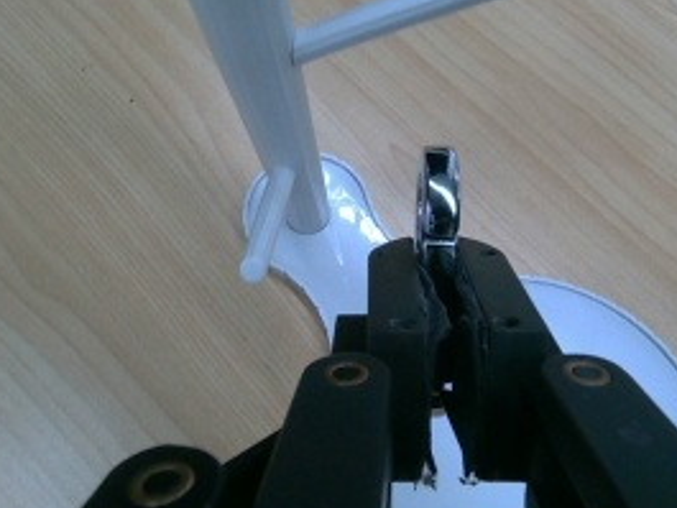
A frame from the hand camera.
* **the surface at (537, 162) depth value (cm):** 26.7
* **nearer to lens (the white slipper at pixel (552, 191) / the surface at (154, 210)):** white slipper not visible
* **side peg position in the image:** (399, 11)
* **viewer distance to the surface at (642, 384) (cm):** 22.8
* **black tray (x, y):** no black tray in this image
